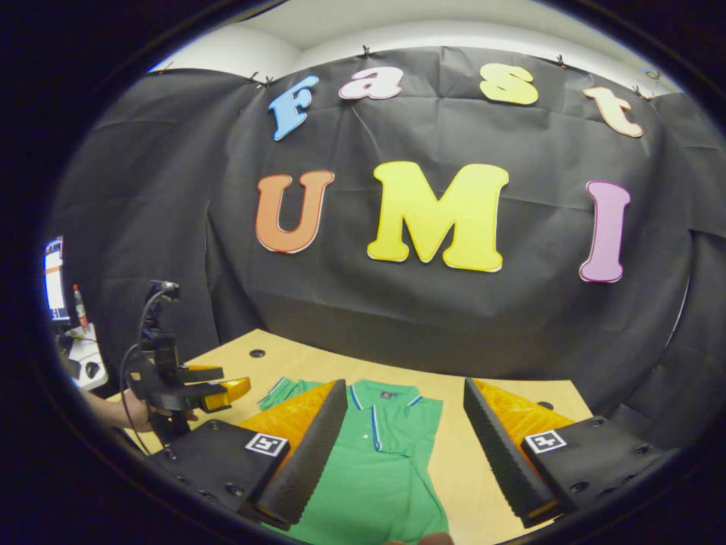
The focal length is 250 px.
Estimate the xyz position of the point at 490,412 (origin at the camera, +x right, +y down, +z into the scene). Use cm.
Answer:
(5.9, 7.9, 8.8)

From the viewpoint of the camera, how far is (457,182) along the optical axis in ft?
1.78

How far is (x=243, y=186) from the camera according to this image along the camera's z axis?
2.578ft

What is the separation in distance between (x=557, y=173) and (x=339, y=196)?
0.61 metres

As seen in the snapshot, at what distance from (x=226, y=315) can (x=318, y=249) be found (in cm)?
56.0

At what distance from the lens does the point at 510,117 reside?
17.84 inches

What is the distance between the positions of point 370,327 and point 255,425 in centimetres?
60.3

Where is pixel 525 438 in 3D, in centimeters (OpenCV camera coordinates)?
(5.8, 7.2, 5.4)

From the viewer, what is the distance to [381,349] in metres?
0.68

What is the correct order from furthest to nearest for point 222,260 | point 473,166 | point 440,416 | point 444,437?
point 222,260, point 473,166, point 440,416, point 444,437

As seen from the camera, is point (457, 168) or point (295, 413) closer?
point (295, 413)

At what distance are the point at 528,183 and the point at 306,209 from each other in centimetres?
63.4

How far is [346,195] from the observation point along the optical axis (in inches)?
26.35

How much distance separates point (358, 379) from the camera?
1.935 feet

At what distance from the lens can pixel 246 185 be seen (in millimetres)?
784

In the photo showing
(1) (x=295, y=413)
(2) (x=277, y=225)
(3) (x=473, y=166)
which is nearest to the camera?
(1) (x=295, y=413)

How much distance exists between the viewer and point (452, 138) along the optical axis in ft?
1.75

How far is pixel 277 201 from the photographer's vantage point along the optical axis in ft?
2.45

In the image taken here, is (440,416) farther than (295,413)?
Yes

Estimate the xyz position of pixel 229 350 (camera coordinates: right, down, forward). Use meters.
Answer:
(-0.444, 0.273, 0.662)

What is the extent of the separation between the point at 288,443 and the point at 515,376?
709 mm

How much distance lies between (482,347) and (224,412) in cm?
67.4

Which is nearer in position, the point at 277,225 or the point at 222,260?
the point at 277,225
